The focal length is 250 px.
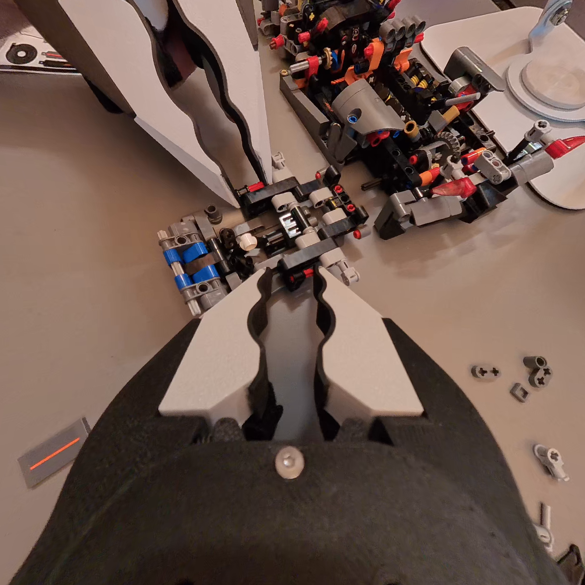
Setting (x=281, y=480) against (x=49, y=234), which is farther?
(x=49, y=234)

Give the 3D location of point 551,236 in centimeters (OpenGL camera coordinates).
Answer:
(19.3, 4.2, -18.4)

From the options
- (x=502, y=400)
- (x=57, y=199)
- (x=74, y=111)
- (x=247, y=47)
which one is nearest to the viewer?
(x=247, y=47)

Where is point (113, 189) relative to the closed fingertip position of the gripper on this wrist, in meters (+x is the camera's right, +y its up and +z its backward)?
(-0.129, 0.059, -0.024)

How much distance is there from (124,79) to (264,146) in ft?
0.227

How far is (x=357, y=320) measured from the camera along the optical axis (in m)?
0.093

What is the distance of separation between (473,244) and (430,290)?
53 mm

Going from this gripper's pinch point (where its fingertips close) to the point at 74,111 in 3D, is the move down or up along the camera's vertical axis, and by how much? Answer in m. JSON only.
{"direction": "up", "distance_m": 0.130}

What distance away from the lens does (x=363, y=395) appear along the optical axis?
0.219 ft

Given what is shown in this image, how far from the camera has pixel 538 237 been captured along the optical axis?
0.183 meters

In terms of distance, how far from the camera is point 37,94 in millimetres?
199

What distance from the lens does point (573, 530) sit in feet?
0.423

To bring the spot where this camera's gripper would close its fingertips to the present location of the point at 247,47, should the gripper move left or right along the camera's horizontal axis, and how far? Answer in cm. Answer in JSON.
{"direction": "left", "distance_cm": 2.2}

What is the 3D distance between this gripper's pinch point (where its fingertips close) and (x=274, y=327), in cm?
3.9

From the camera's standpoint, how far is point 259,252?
157 mm

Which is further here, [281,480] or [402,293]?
[402,293]

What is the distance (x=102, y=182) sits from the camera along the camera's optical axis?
0.585 ft

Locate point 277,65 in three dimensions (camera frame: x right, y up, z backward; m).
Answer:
(-0.014, 0.208, -0.224)

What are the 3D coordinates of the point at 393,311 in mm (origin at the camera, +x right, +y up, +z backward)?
(66, -12, -161)

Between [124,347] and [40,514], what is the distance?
0.083 metres

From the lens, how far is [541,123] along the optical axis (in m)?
0.141

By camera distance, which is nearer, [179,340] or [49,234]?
[179,340]

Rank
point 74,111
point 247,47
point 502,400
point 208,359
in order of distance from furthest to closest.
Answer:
point 74,111 → point 502,400 → point 247,47 → point 208,359

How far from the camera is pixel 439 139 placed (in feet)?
0.578

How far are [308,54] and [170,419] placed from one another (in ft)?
0.888

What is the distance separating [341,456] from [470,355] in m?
0.146

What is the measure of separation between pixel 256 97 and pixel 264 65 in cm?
13.9
